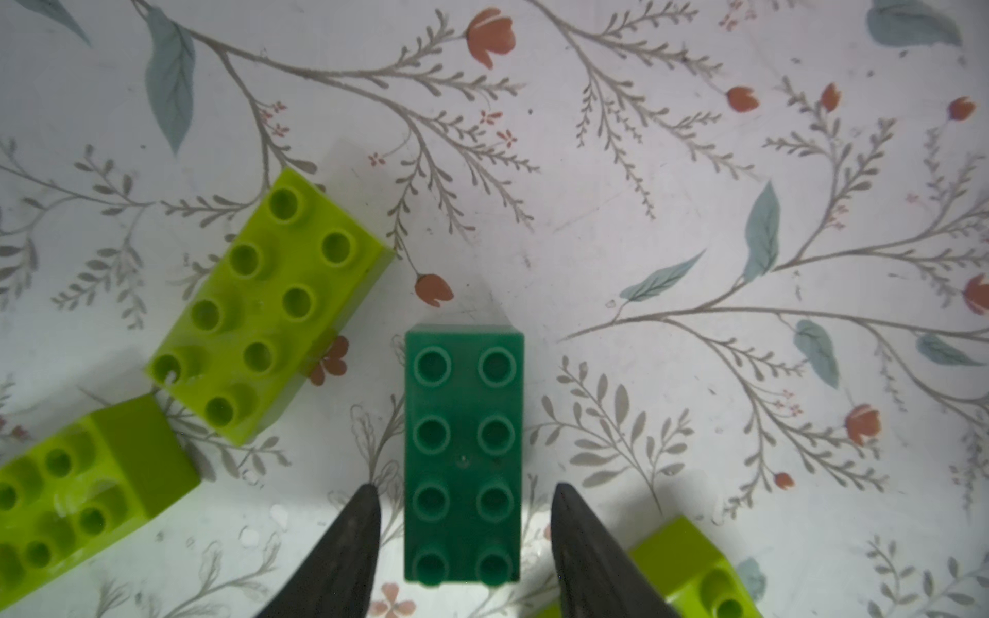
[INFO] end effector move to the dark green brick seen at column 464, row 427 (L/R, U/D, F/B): left: 0.1 inches, then up: 0.9 inches, then forward: 0.1 inches
